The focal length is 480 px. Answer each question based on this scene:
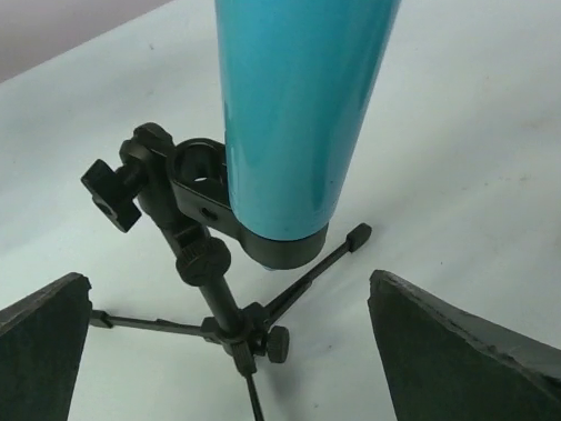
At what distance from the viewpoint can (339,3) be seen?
7.8cm

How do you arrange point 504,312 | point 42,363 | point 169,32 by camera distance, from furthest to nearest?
1. point 169,32
2. point 504,312
3. point 42,363

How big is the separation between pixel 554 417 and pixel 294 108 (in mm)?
65

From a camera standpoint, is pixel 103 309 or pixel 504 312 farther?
pixel 103 309

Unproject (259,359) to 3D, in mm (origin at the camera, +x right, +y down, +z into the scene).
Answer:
(-14, 97, 308)

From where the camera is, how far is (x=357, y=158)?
1.334 feet

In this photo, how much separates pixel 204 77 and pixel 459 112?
257mm

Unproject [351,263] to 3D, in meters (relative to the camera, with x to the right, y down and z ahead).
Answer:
(0.049, 0.038, 0.344)

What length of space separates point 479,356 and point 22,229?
422 mm

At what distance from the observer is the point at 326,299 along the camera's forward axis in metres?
0.330

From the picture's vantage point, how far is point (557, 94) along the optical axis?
41.9 cm

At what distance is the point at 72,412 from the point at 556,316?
311 mm

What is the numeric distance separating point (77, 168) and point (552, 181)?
404 millimetres

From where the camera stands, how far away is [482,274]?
0.326 meters

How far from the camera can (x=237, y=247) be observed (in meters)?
0.366

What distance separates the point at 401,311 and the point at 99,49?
577 millimetres

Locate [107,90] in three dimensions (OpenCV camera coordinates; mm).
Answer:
(-197, -136, 529)

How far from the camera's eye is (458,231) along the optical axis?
349 millimetres

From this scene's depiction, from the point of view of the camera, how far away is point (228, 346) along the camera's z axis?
0.281 metres

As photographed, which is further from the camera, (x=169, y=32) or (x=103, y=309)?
(x=169, y=32)

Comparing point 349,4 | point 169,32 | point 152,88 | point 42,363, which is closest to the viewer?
point 349,4

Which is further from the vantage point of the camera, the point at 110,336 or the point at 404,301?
the point at 110,336

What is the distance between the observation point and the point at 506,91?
43.1cm
